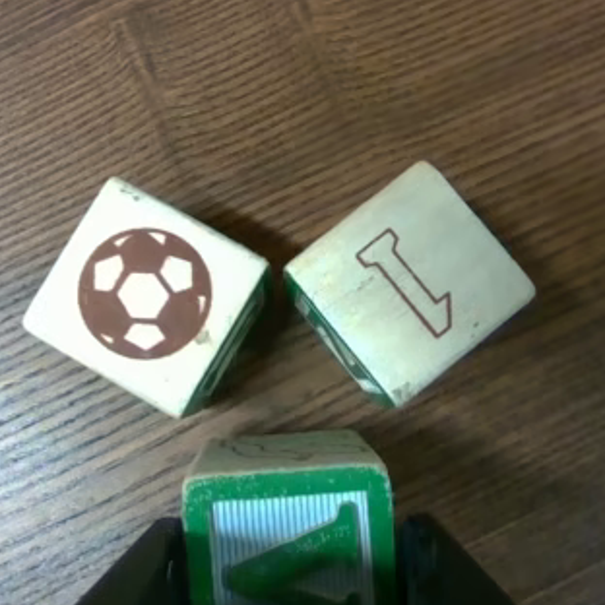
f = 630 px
Query: In camera-relative terms, what left/right, up/down and forward/back movement carries the small green-printed cube seen at 408,282 to the position of the circle seen at 146,286? No need to be exact.
Result: 42 mm to the left, then 1 mm down, then 0 mm back.
Query: Would the circle seen at 146,286 be narrow enough for fingers opened to 40 mm? True or false?
Result: True.
